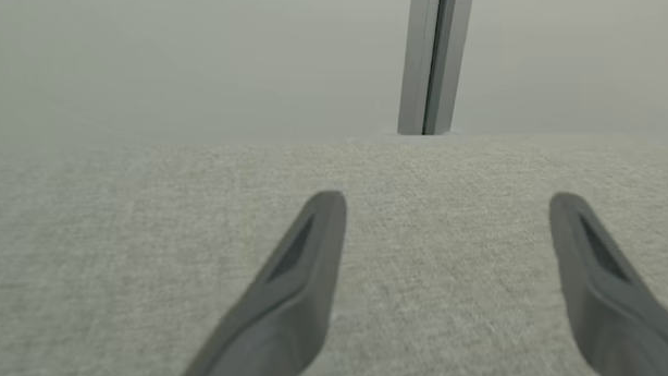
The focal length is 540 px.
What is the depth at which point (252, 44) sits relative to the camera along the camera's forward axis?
50.7 cm

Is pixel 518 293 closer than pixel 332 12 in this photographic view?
Yes

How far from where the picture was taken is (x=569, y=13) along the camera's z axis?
53.5 cm

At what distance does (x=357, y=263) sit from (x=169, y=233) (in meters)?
0.057

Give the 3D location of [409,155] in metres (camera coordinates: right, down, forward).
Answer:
(0.033, -0.015, 0.236)

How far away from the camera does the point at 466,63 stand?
1.804ft

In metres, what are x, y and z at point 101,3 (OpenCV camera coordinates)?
(-0.184, -0.150, 0.477)

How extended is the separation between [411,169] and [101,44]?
0.369 meters

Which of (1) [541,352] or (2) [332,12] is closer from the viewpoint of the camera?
(1) [541,352]

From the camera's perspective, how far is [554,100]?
58.3 centimetres

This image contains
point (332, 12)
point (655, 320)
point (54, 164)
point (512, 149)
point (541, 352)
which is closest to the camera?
point (655, 320)

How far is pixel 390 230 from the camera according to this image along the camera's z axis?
0.563 feet

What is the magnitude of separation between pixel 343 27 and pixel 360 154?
1.005 ft

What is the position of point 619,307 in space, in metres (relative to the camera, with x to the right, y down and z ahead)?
(0.040, 0.017, 0.070)

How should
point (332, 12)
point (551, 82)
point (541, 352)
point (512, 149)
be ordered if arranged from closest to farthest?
point (541, 352)
point (512, 149)
point (332, 12)
point (551, 82)

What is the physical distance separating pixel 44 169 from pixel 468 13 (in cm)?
42.4

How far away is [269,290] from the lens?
0.270ft

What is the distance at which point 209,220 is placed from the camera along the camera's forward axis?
0.586ft

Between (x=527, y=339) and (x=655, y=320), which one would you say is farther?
(x=527, y=339)

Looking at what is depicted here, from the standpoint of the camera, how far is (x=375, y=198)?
19.1 centimetres

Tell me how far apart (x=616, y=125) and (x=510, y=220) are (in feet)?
1.735

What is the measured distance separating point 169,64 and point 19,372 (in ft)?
1.375

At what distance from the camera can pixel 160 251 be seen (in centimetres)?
16.2
